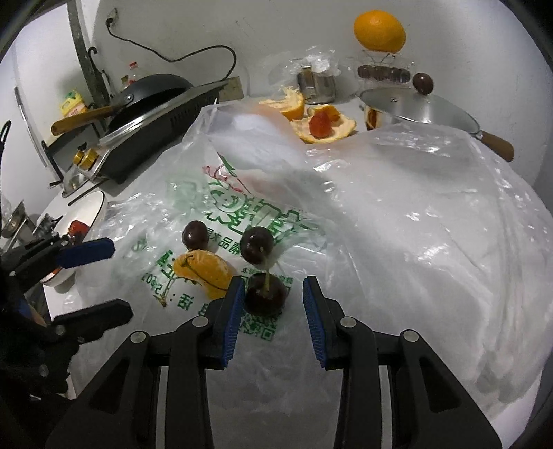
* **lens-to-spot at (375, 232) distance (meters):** 0.154
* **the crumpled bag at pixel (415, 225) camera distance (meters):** 0.155
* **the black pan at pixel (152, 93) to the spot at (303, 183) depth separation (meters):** 0.256
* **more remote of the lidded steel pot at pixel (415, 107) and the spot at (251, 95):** spot at (251, 95)
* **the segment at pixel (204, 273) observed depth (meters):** 0.143
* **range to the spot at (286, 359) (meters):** 0.112
